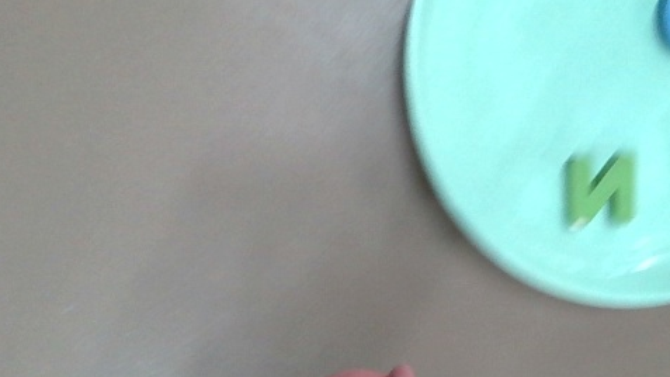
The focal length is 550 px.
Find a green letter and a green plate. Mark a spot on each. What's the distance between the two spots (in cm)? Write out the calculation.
Green letter: pixel (589, 194), depth ≈ 24.1 cm
Green plate: pixel (542, 66), depth ≈ 23.5 cm
Difference across the image ≈ 5.9 cm
Depth difference = 24.1 − 23.5 = 0.6 cm
Distance = √(difference across the image² + depth difference²) = √(5.9² + 0.6²) = 5.9 cm
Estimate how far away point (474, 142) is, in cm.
23.3
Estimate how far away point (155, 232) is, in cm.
23.7
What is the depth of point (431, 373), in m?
0.258
